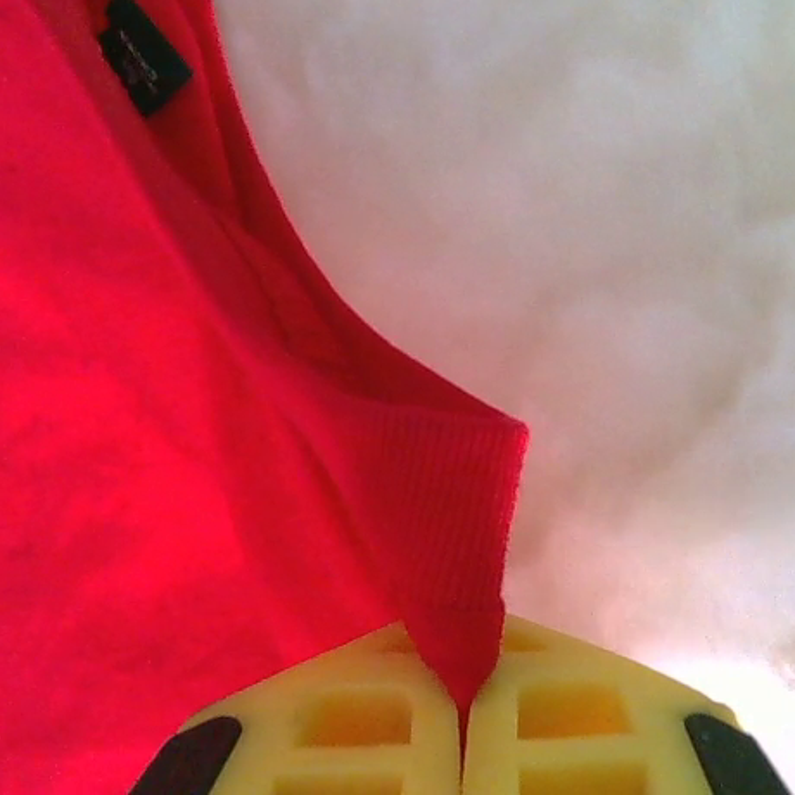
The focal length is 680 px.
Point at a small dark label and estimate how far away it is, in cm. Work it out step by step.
Pixel: (144, 49)
Endpoints: (106, 9), (172, 100)
Apparent size = sqrt((172 - 106)^2 + (100 - 9)^2) = 112 px
True size ≈ 2.0 cm
Distance from the camera = focal length * true size / apparent size = 680 * 2.0 / 112 = 12.1 cm
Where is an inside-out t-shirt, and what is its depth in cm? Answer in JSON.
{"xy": [69, 398], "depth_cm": 14.7}
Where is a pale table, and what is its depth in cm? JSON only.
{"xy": [726, 311], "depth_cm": 10.5}
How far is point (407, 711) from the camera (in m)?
0.068
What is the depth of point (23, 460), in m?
0.153
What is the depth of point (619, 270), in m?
0.110
